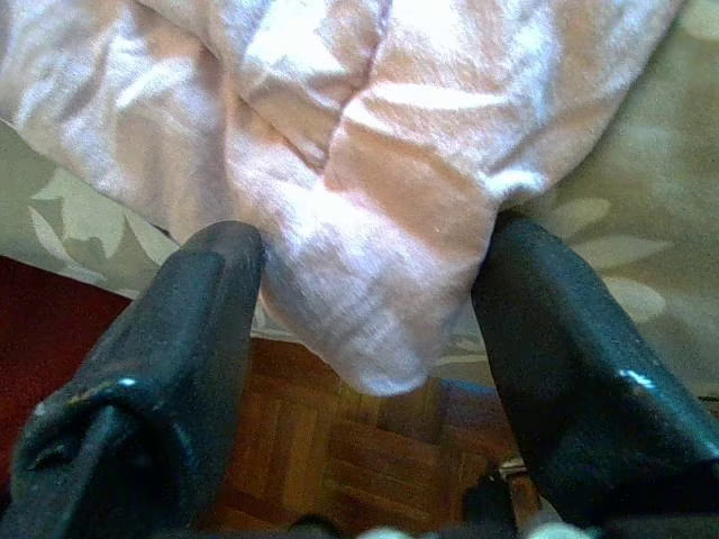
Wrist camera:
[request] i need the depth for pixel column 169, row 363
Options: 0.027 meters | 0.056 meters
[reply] 0.056 meters
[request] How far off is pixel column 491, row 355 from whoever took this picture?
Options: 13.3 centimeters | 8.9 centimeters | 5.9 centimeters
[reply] 8.9 centimeters
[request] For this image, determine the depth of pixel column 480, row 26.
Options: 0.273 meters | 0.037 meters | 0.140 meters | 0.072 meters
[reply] 0.072 meters
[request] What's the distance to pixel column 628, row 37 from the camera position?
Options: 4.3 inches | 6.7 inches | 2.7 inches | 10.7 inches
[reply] 2.7 inches
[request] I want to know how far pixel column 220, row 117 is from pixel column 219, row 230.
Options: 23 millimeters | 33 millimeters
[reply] 33 millimeters
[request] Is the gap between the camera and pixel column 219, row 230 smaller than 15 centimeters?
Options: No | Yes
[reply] Yes
